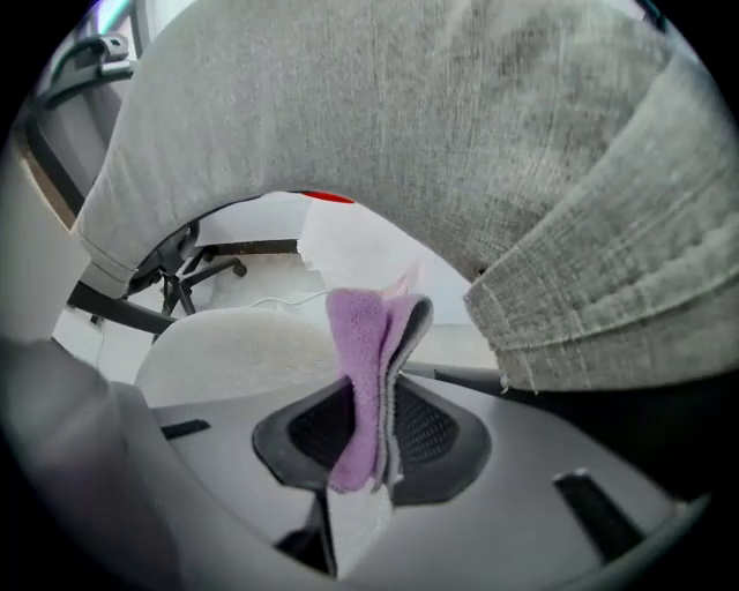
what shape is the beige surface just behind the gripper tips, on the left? rounded, like a dome
Distance of the cloth at (367, 369) from the lens? 9.5 cm
Give me the range from the camera to pixel (433, 426). 6.5 cm
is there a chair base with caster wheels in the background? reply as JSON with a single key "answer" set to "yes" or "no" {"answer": "yes"}
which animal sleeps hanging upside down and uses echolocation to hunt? a bat
Next: pixel (475, 363) or pixel (346, 421), which is closer to the camera? Pixel (346, 421)
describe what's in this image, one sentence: A fisheye wrist view of a gripper holding a folded purple and grey cloth, with grey fabric arching across the top and a wheeled chair base on the floor behind.
